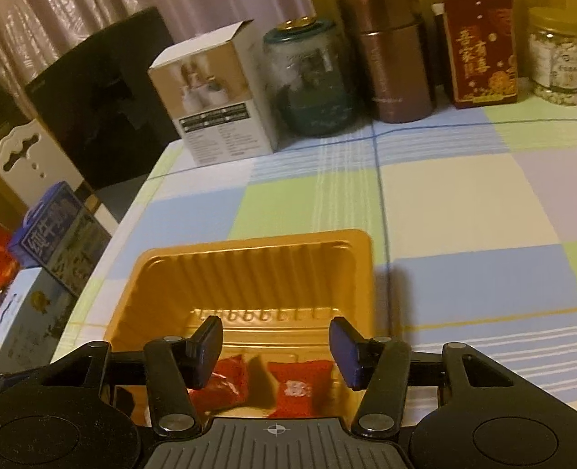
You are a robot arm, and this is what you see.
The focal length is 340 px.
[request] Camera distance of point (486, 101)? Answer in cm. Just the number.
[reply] 41.7
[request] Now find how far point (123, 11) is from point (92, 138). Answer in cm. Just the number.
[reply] 85.7
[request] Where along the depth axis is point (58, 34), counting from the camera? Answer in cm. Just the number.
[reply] 118.0
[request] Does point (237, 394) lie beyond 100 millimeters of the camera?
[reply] Yep
